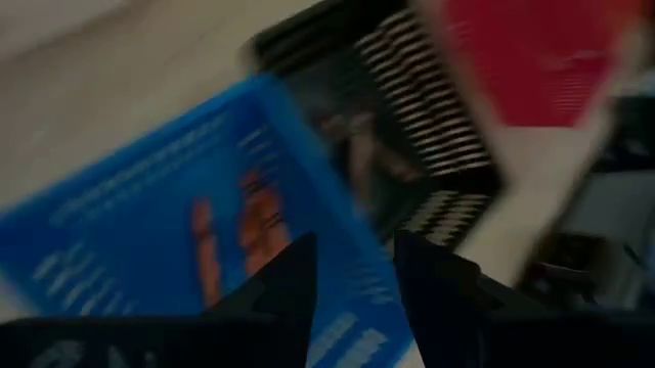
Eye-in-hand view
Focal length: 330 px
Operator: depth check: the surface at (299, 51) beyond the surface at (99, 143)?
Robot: Yes
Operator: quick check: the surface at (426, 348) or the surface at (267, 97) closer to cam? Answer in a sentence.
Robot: Measured from the camera, the closer of the surface at (426, 348) and the surface at (267, 97) is the surface at (426, 348).
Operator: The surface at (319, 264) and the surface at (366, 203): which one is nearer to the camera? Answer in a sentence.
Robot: Between the surface at (319, 264) and the surface at (366, 203), the one more in the foreground is the surface at (319, 264).
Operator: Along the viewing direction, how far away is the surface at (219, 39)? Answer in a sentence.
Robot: The depth of the surface at (219, 39) is 0.198 m.
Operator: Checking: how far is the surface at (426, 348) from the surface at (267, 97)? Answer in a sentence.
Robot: The straight-line distance between the surface at (426, 348) and the surface at (267, 97) is 0.118 m.
